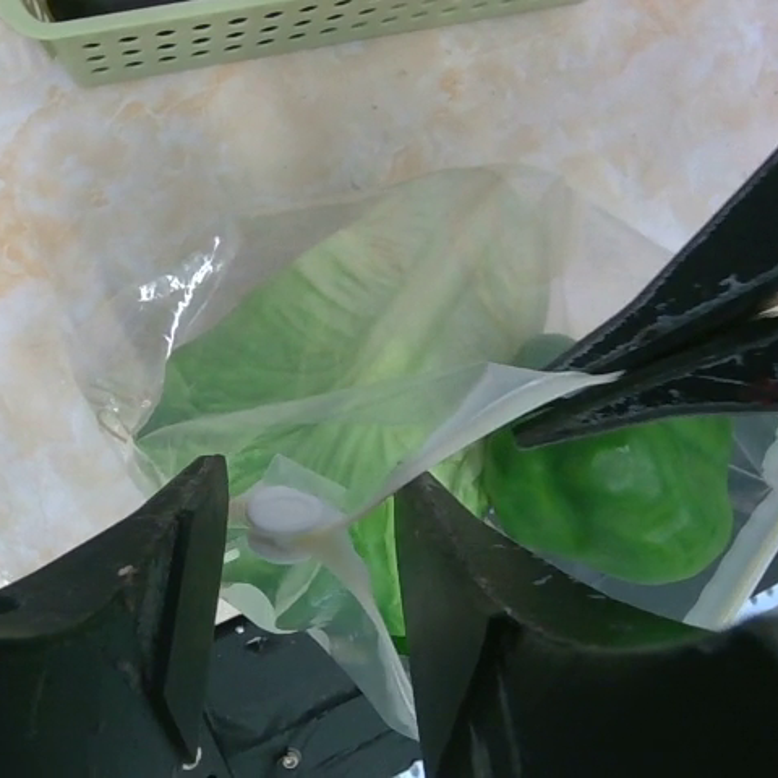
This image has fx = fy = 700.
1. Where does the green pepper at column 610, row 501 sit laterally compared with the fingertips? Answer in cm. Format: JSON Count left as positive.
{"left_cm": -8.3}
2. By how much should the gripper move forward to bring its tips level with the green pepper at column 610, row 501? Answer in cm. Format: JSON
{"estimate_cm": 1.8}
